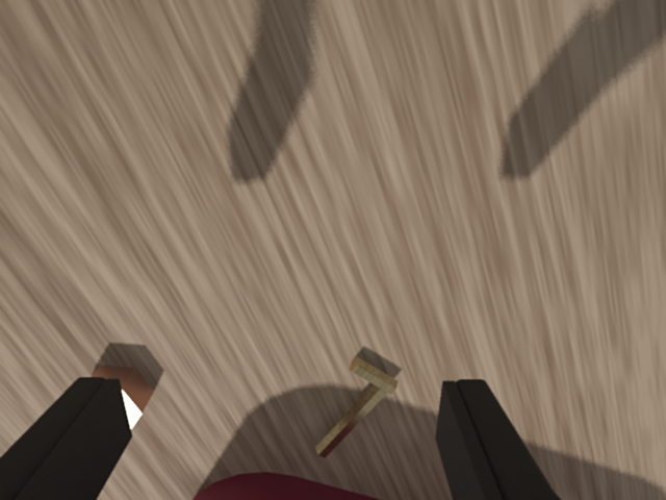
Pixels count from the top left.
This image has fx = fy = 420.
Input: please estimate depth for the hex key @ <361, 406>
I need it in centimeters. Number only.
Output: 14
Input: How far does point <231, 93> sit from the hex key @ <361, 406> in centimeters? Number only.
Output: 10
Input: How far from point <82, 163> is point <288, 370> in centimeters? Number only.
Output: 9
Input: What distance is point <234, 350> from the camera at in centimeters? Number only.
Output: 13
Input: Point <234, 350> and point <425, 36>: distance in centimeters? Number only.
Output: 11
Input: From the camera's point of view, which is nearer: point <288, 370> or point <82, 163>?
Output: point <82, 163>
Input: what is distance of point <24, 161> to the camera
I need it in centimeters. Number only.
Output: 11
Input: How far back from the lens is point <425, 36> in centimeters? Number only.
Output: 10
